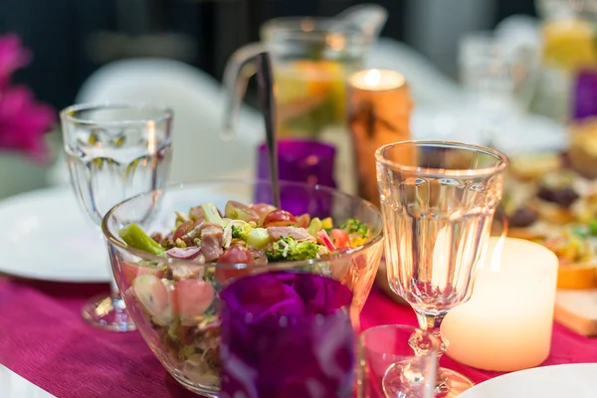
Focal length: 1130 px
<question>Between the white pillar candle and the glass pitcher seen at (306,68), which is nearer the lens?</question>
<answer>The white pillar candle.</answer>
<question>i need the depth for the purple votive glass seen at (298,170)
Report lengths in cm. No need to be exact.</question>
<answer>94 centimeters.</answer>
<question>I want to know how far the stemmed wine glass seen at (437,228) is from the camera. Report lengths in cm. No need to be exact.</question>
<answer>71 centimeters.</answer>
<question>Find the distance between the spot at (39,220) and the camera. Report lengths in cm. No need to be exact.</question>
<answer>103 centimeters.</answer>
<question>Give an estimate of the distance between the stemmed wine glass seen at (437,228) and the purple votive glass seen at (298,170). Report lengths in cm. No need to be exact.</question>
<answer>25 centimeters.</answer>
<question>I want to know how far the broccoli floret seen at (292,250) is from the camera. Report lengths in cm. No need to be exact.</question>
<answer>71 centimeters.</answer>
